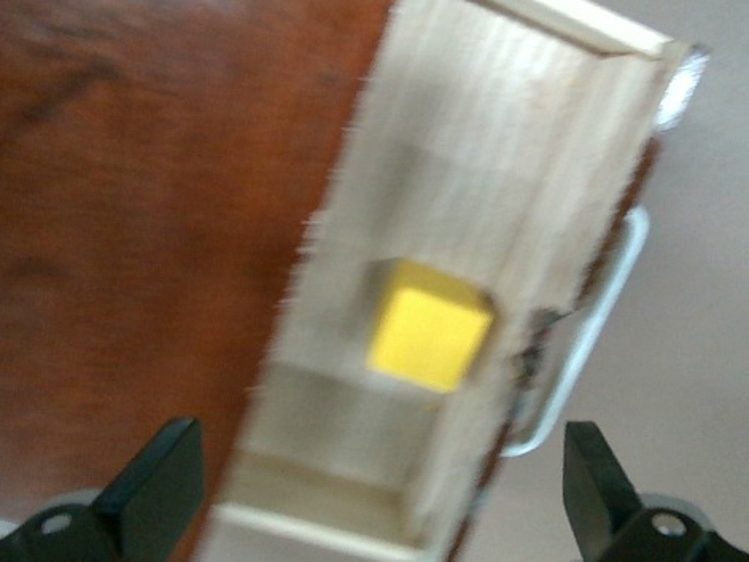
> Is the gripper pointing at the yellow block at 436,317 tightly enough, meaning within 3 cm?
Yes
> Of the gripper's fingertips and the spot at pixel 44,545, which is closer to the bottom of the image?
The spot at pixel 44,545
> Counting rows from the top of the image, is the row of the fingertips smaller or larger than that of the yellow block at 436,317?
Larger
